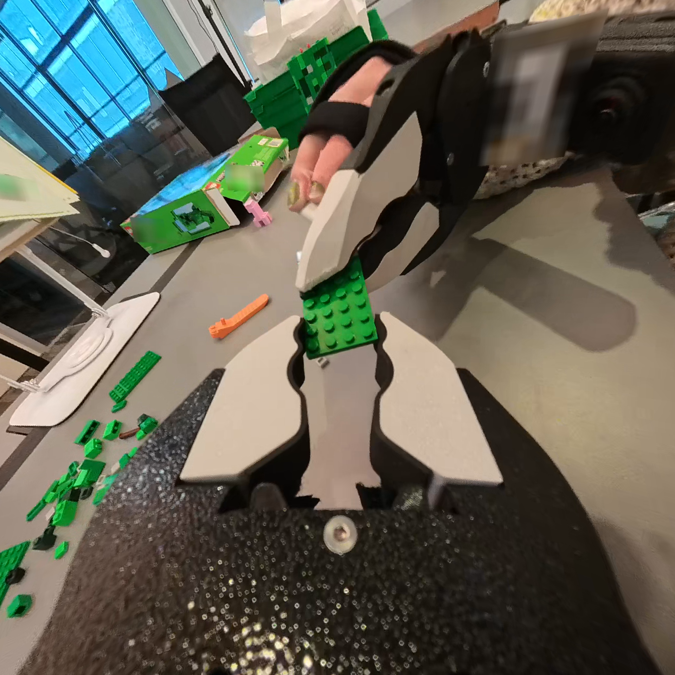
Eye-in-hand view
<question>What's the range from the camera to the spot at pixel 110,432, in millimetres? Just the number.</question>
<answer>271</answer>
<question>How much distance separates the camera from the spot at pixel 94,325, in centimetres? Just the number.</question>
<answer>49.0</answer>
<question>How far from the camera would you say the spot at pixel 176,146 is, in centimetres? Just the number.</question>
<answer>346.5</answer>
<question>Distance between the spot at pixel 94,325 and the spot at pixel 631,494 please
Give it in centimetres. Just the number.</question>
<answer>66.2</answer>
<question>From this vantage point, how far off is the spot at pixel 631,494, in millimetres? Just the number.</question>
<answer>112</answer>
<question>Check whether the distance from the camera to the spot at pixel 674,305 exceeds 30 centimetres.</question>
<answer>No.</answer>
